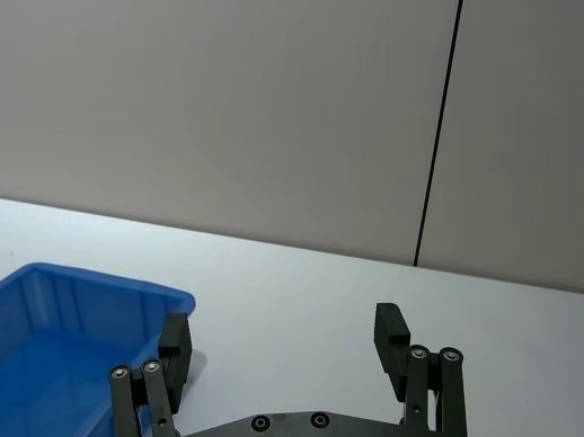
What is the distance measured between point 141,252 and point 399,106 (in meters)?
0.371

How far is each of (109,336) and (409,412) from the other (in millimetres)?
357

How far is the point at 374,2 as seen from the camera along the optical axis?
47.1cm

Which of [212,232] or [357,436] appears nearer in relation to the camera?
[357,436]

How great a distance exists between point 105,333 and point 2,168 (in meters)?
0.445

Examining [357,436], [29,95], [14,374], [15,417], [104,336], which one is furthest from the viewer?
[29,95]

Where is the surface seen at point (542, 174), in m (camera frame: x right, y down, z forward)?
(0.273, -0.049, 0.494)

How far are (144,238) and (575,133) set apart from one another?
53.1cm

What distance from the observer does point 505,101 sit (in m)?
0.476

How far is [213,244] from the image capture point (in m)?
0.603

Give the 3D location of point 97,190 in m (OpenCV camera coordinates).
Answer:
(-0.297, -0.042, 0.662)

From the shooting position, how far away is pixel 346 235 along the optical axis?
58.8 centimetres

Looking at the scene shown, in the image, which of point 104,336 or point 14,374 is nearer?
point 14,374

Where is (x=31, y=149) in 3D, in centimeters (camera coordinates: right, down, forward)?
(-40.3, -10.7, 66.0)

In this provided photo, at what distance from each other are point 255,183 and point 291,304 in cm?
18.0

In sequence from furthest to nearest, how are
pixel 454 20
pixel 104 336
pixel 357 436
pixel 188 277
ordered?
1. pixel 188 277
2. pixel 454 20
3. pixel 104 336
4. pixel 357 436

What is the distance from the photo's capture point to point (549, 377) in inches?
16.13

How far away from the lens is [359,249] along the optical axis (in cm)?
59.1

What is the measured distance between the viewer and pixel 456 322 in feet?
1.560

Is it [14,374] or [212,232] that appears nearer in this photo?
[14,374]

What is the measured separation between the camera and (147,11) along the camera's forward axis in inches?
21.03

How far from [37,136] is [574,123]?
0.700 metres

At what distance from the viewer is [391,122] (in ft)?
1.692
